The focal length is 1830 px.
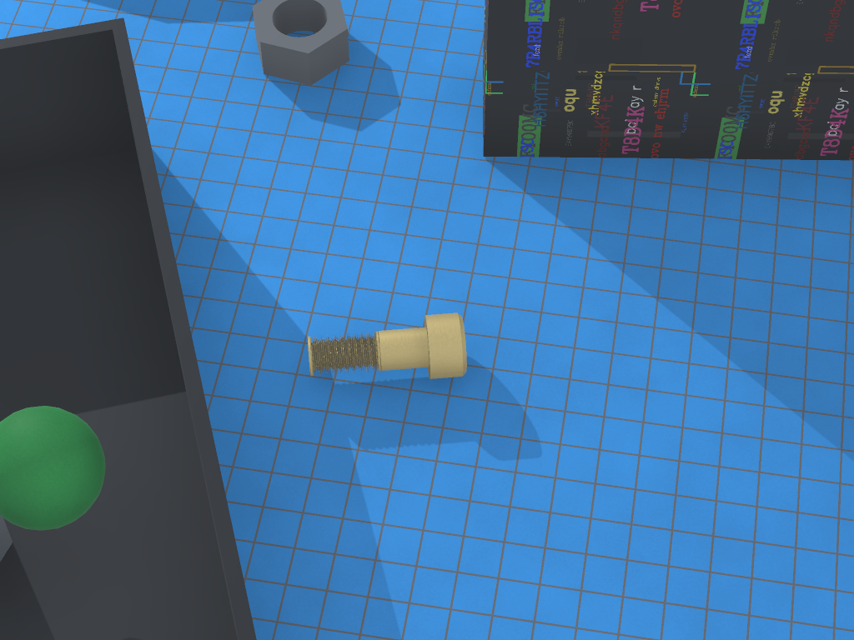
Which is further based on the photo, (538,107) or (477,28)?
(477,28)

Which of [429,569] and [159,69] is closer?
[429,569]

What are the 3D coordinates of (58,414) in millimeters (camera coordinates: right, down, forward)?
(-126, 32, 625)

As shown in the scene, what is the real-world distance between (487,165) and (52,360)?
200mm

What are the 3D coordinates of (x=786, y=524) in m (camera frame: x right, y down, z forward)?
(0.132, 0.076, 0.677)

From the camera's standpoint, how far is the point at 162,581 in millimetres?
660

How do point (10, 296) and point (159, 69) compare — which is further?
point (159, 69)

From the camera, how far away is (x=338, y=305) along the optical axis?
0.736m

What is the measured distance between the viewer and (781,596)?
660 mm

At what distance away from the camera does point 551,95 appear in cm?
74.9

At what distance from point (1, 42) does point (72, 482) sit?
197mm

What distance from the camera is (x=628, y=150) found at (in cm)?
77.6

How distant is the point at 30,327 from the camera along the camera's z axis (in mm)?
726

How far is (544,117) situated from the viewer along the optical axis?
760 mm

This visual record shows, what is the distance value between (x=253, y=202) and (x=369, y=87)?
0.081 meters

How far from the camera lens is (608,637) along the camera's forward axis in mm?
650

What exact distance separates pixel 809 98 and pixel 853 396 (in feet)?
0.414
